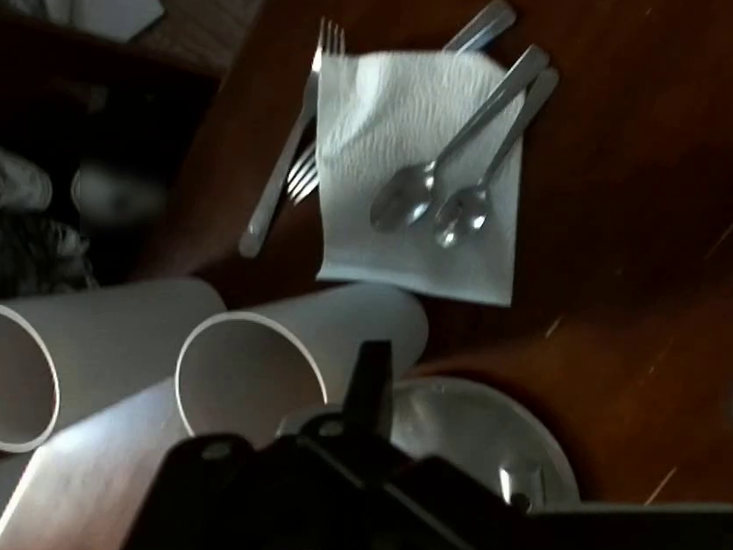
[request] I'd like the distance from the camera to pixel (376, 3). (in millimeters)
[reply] 448
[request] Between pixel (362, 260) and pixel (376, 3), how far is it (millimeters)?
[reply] 178
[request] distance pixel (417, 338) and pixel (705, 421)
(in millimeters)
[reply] 197
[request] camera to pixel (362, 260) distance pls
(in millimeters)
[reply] 479
